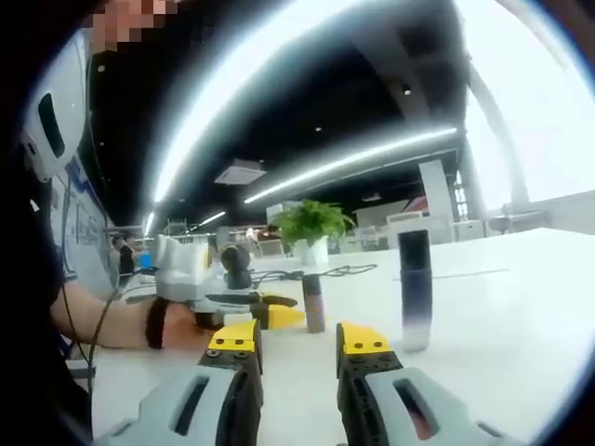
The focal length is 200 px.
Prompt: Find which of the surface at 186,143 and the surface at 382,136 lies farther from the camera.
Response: surface at 382,136

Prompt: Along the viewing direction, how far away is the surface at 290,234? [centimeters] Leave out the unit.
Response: 90

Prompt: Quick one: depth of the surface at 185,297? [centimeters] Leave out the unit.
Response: 19

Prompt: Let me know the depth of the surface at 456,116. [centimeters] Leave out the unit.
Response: 232

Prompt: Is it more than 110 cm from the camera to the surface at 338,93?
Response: Yes

